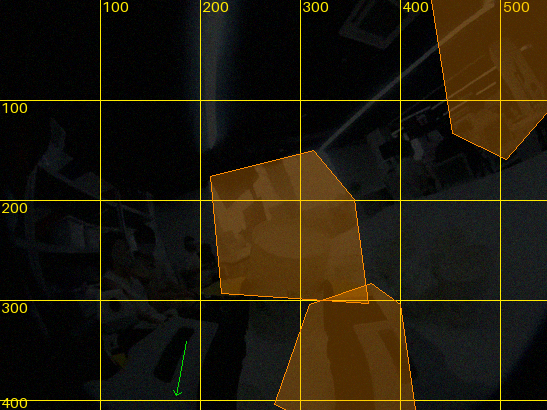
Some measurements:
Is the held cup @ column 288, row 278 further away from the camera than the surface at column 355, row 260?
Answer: no
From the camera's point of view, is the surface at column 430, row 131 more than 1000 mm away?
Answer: yes
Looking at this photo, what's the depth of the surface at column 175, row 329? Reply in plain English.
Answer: That's 47 mm.
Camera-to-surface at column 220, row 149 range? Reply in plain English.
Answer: Roughly 952 mm.
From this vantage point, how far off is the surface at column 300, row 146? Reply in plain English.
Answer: The camera is 5039 mm from the surface at column 300, row 146.
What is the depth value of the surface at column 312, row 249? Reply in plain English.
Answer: 101 mm from the camera.
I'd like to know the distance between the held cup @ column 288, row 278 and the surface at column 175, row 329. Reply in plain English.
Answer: They're about 66 mm apart.
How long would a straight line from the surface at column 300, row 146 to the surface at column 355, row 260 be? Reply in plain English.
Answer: Best guess: 5020 mm.
